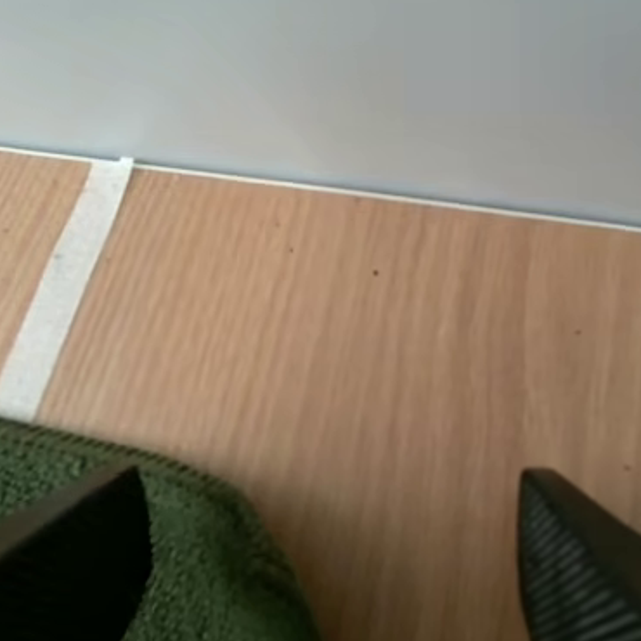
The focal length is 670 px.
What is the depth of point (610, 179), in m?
0.13
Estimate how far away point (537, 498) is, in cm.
10.6
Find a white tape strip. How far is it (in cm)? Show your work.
Location: (58, 293)
Edge pixels: (8, 416), (113, 161)
Span in the image = sqrt((113 - 8)^2 + (416 - 161)^2) = 276 px
Actual span ≈ 6.6 cm
Distance = focal length * actual span / span in the image = 670 * 6.6 / 276 = 16.0 cm
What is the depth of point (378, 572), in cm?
12.7
